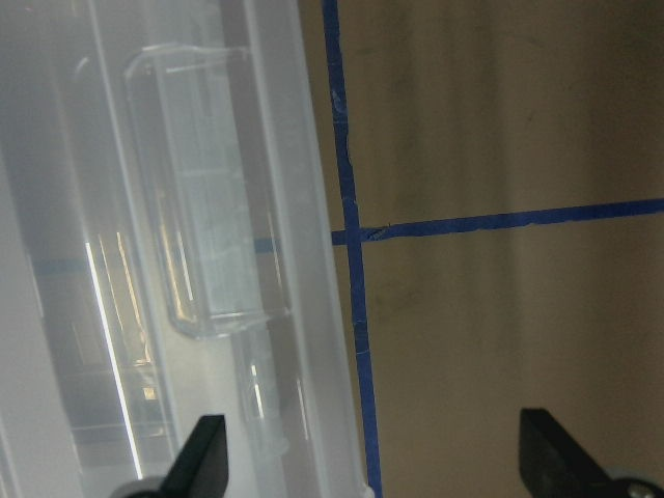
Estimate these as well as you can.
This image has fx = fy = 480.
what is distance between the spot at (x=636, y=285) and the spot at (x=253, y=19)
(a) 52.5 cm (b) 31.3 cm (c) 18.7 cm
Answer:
(b) 31.3 cm
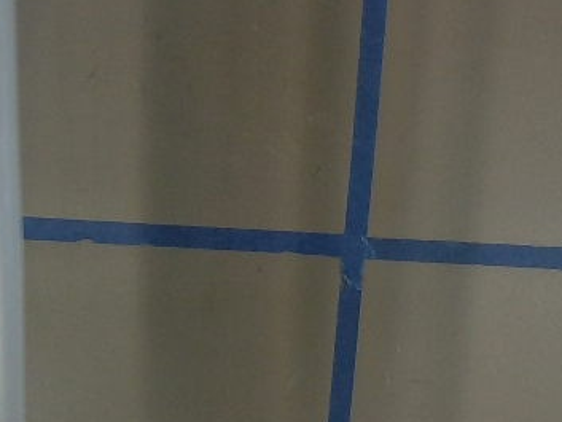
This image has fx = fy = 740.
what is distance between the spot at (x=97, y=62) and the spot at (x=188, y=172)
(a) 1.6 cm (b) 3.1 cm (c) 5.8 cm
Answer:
(c) 5.8 cm
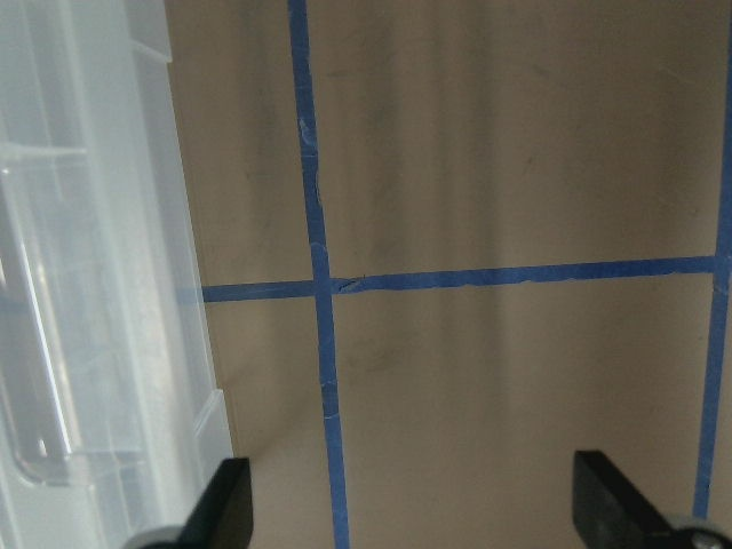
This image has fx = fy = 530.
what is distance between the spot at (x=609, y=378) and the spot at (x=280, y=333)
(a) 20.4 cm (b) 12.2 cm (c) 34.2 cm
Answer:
(a) 20.4 cm
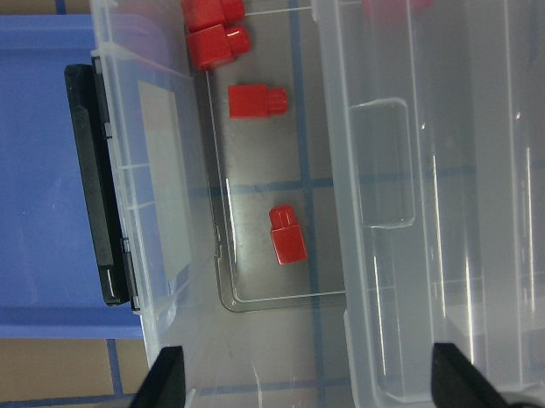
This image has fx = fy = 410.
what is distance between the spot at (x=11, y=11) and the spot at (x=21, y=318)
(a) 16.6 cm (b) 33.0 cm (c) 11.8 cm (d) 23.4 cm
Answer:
(b) 33.0 cm
